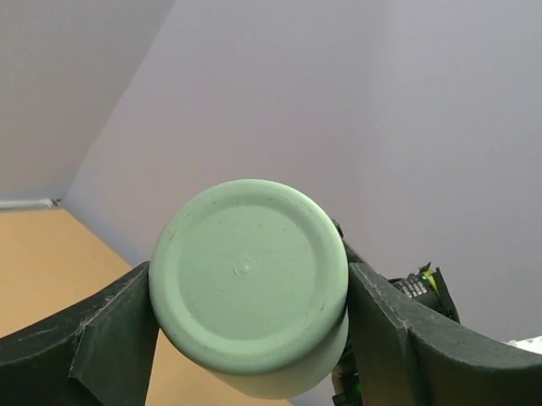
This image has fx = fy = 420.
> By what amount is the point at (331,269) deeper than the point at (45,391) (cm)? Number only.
4.9
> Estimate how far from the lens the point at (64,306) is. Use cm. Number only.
61.1
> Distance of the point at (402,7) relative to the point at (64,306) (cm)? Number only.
72.1
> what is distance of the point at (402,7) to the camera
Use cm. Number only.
71.2
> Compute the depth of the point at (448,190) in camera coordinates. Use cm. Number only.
70.3
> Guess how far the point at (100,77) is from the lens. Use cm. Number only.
76.2
